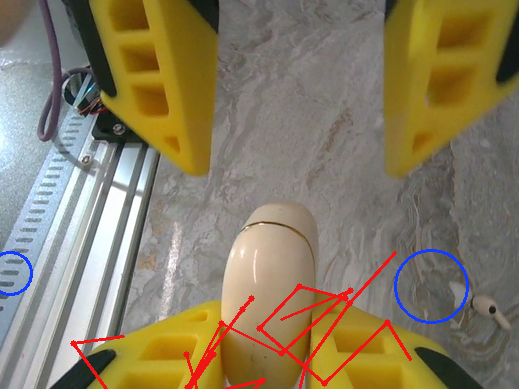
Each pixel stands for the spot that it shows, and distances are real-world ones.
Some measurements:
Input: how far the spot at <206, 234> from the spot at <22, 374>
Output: 18.6 cm
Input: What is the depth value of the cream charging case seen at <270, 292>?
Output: 7.0 cm
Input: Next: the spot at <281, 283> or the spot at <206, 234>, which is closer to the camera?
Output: The spot at <281, 283>
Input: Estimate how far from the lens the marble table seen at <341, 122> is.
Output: 37.3 cm
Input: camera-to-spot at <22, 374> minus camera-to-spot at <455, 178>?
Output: -7.2 cm
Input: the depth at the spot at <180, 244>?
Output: 30.6 cm
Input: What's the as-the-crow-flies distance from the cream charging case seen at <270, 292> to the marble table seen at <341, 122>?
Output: 33.5 cm
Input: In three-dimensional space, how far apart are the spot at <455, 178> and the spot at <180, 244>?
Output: 28.9 cm
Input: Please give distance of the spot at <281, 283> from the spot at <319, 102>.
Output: 35.2 cm
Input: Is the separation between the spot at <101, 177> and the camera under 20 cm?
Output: No
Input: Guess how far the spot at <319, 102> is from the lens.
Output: 38.9 cm
